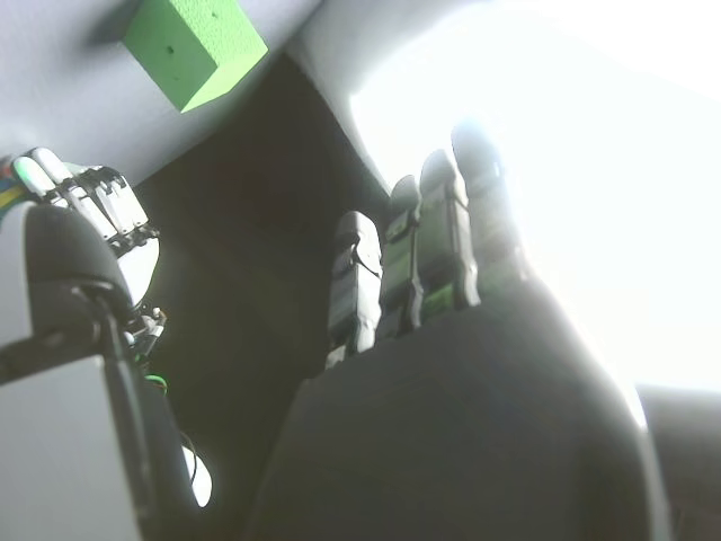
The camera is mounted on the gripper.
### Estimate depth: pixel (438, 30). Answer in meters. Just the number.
0.436

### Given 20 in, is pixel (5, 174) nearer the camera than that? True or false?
True

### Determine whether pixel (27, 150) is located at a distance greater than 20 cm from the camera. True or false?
True

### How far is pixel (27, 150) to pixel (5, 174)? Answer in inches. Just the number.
1.1

